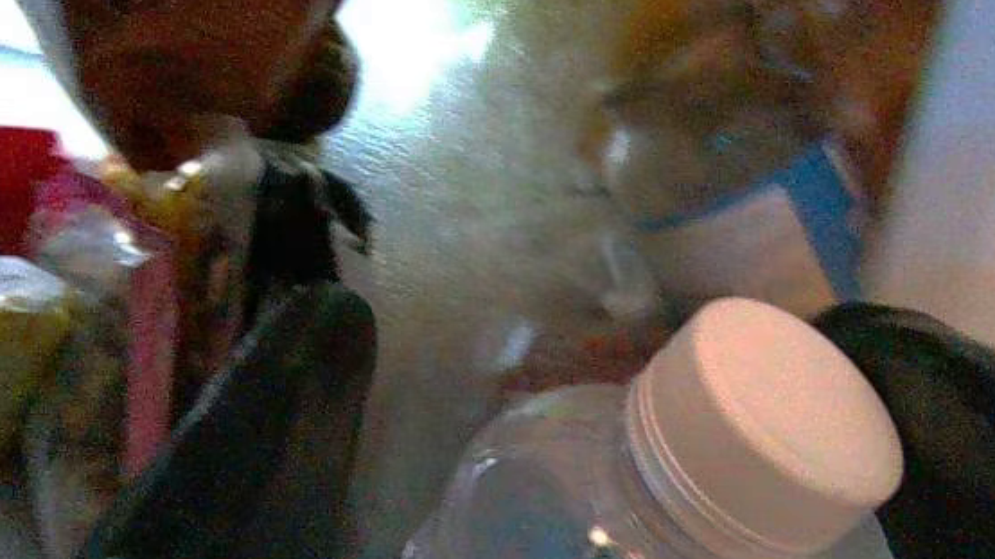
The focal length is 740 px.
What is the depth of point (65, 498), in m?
0.315
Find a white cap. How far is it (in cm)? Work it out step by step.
Position in the image: (760, 439)
Edge pixels: (666, 345), (849, 528)
Apparent size = √((849 - 666)² + (528 - 345)²) = 259 px
Physical size ≈ 2.6 cm
Depth = focal length · physical size / apparent size = 740 · 2.6 / 259 = 7.4 cm
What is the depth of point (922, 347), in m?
0.080
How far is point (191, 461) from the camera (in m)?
0.062
